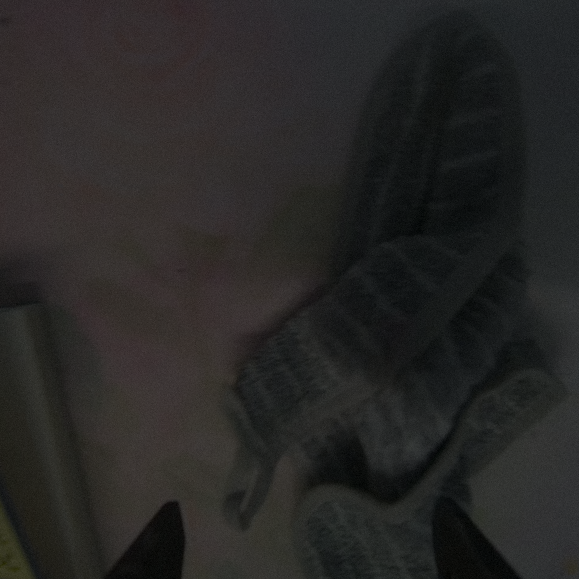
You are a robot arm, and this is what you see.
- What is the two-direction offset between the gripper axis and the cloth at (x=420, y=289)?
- Roughly 3.5 centimetres right and 3.5 centimetres up.
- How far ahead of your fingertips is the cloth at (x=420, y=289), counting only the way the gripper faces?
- 3.9 centimetres more.
